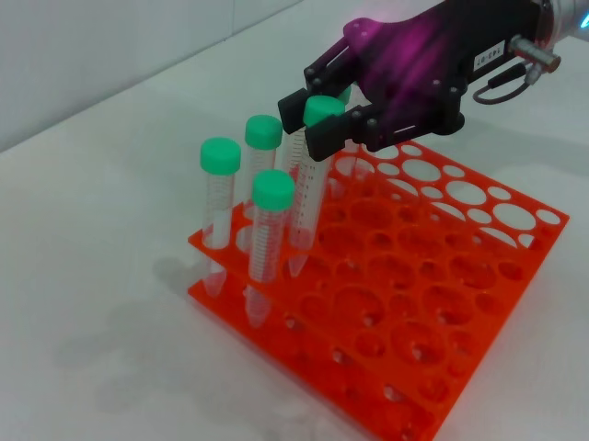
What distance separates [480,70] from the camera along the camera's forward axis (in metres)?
0.282

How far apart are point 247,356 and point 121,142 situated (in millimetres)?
231

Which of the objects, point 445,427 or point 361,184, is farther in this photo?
point 361,184

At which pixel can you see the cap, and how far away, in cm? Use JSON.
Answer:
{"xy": [322, 108], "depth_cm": 27.6}

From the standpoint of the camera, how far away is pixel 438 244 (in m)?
0.363

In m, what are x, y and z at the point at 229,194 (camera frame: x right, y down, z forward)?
(-0.031, -0.015, 0.292)

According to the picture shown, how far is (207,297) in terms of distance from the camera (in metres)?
0.343

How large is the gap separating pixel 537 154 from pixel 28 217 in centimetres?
45.3

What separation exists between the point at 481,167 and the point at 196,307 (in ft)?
1.004

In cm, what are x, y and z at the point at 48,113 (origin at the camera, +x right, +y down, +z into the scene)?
(-20.0, -9.2, 47.3)

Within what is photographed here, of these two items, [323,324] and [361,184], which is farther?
[361,184]

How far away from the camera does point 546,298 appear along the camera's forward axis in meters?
0.402

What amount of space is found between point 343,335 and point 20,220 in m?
0.241

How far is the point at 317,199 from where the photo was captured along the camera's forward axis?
30.9 cm

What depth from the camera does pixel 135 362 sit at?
0.316 meters

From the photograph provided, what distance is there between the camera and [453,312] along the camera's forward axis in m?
0.331

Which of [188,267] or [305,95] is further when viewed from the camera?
[188,267]

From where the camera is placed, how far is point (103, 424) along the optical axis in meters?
0.287

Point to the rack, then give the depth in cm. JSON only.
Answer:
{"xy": [433, 312], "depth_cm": 32.9}
